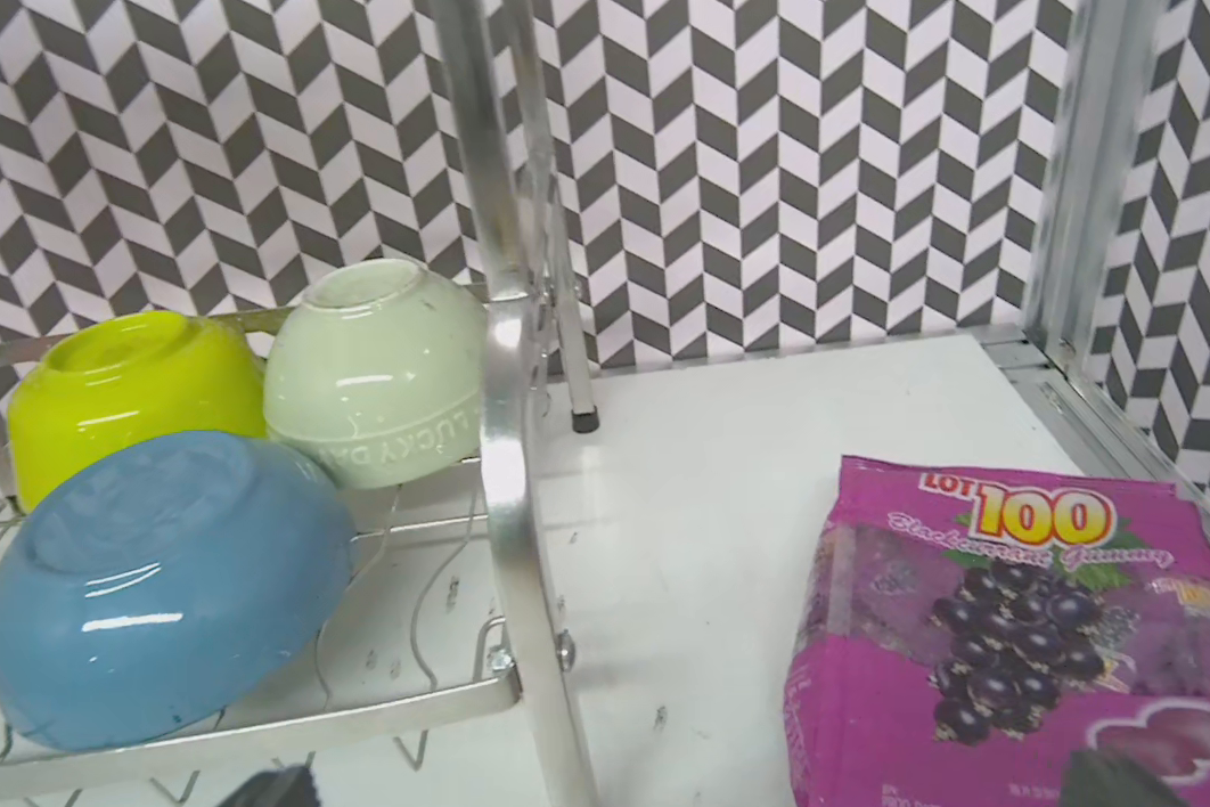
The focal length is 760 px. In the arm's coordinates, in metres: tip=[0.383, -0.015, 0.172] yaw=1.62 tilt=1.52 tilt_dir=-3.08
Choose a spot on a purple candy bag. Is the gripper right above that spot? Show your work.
Purple candy bag: pixel (1012, 704)
Spot straight below the gripper: below the image
Error right in the image ≈ 0.101 m
Error up in the image ≈ 0.081 m
Image right, in the arm's axes = (cos(yaw), sin(yaw)) = (cos(1.62), sin(1.62)) = (-0.049, 0.999)
Image up, in the arm's axes = (-sin(yaw), cos(yaw)) = (-0.999, -0.049)
Move = error right × image right + error up × image up = 0.101 × (-0.049, 0.999) + 0.081 × (-0.999, -0.049) = (-0.086, 0.097) m
Target = tip + move = (0.383, -0.015) + (-0.086, 0.097) = (0.297, 0.082) m
Length of the move = √((-0.086)² + 0.097²) = 0.130 m
Lined up (within 0.02 m)? 0.130 ≥ 0.02, so no
